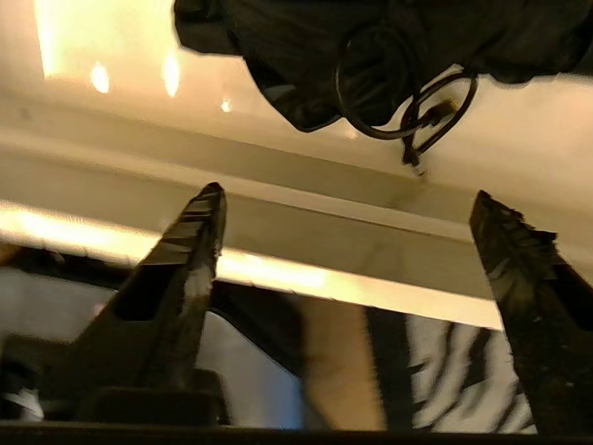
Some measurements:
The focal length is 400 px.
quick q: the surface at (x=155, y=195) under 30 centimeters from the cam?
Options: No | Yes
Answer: Yes
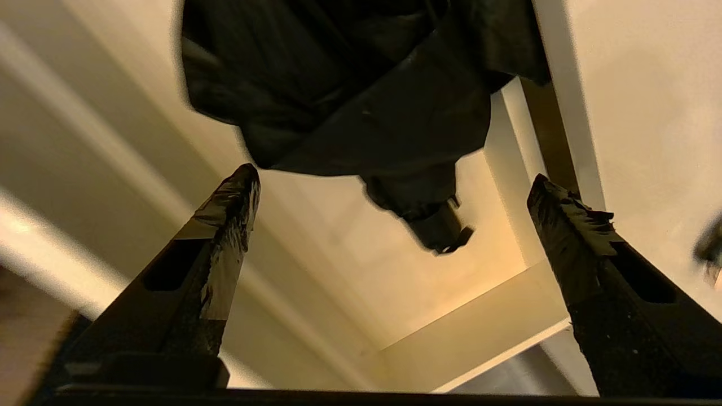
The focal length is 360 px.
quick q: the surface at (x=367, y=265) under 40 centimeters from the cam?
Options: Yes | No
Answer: Yes
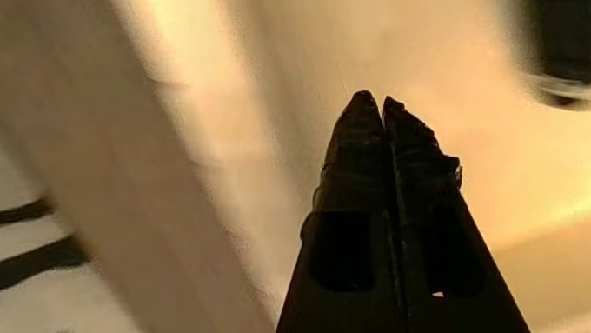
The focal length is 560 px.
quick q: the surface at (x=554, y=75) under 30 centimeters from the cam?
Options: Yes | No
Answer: Yes
